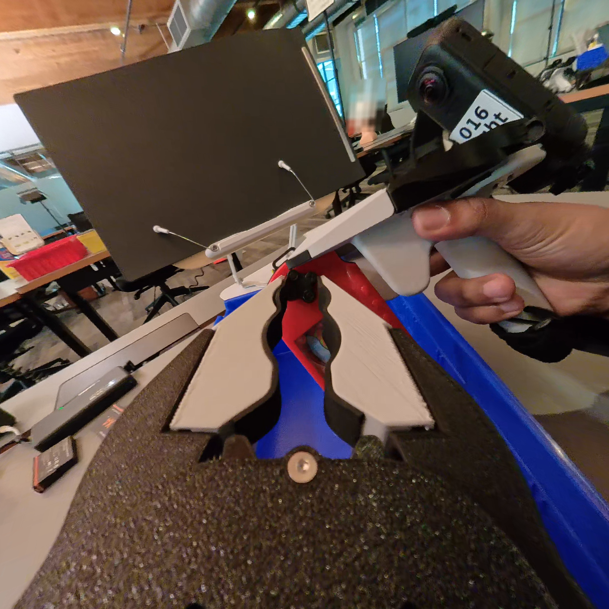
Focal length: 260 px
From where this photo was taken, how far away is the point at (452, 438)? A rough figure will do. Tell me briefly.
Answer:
Maybe 0.06 m.
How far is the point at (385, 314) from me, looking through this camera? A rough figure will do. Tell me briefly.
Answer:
Estimated at 0.16 m.
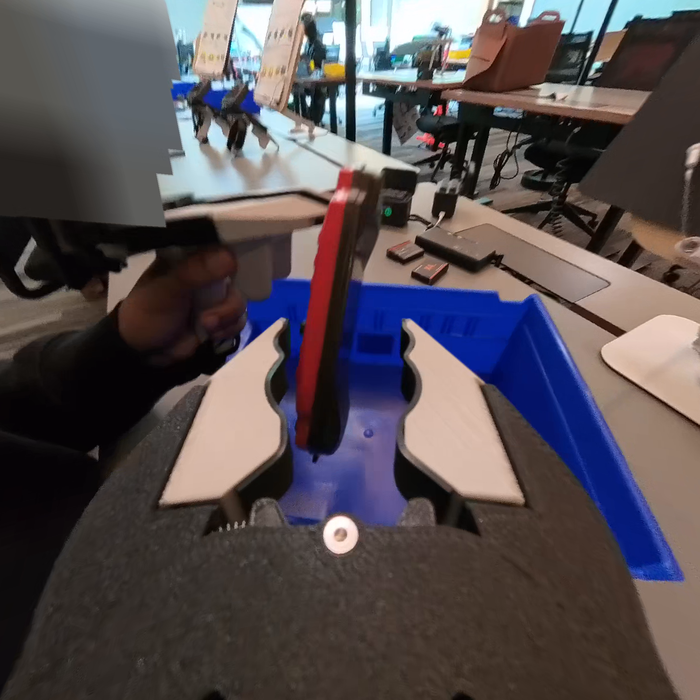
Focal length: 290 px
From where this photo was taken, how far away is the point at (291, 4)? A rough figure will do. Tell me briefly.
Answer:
Maybe 0.95 m.
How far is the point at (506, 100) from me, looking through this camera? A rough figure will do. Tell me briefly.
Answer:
Estimated at 1.53 m.
